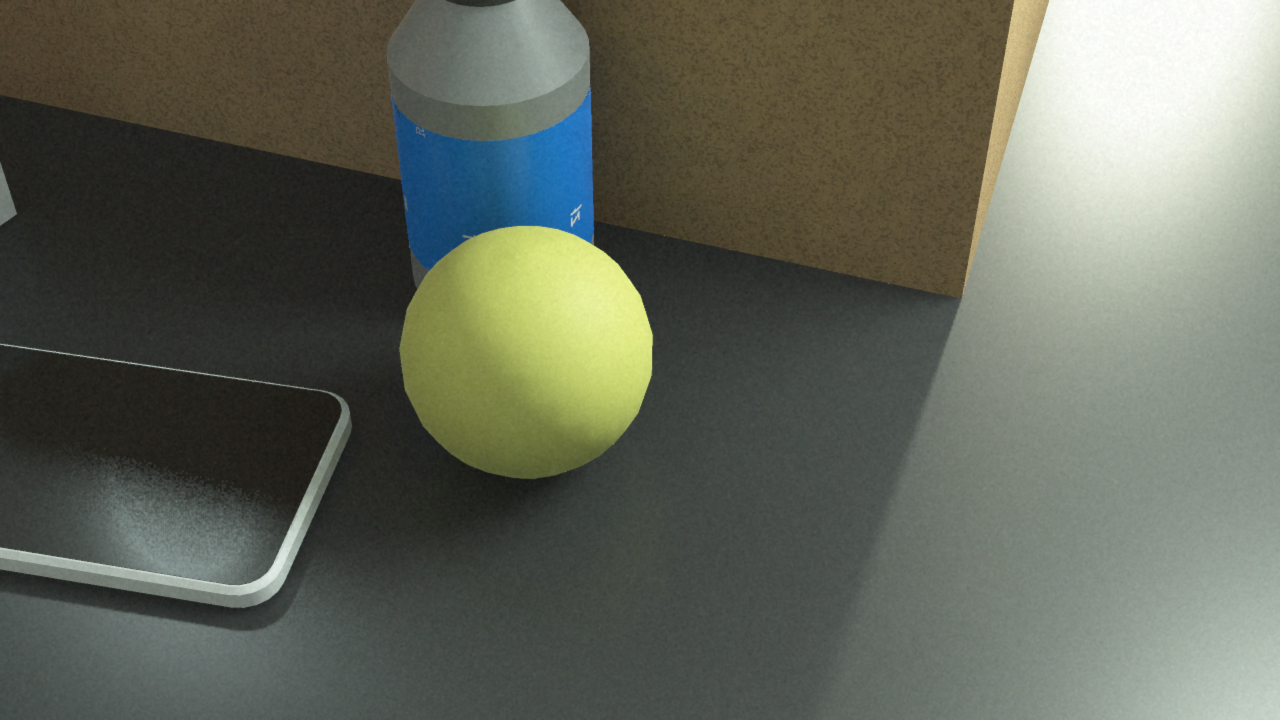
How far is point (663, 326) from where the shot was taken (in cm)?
50.8

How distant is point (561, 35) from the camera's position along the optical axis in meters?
0.461

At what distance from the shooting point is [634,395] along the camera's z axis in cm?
43.8

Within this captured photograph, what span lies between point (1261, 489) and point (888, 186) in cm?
13.4

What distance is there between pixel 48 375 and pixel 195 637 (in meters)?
0.102

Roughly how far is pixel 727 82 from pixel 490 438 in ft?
0.441

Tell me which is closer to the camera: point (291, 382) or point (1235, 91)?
point (291, 382)

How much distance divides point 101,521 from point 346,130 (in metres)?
0.167

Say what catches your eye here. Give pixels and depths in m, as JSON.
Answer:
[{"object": "ball", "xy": [526, 352], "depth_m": 0.417}]

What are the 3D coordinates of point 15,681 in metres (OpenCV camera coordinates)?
(-0.152, 0.078, 0.415)

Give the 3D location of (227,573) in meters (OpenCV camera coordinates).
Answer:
(-0.104, 0.054, 0.429)

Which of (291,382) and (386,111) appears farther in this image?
(386,111)

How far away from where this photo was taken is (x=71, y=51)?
0.568m

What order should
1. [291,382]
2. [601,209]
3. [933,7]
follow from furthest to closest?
1. [601,209]
2. [291,382]
3. [933,7]

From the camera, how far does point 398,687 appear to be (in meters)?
0.414

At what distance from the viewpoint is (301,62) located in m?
0.539

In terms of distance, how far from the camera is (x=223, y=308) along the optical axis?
51.3 cm

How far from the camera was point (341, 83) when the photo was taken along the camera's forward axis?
21.23 inches
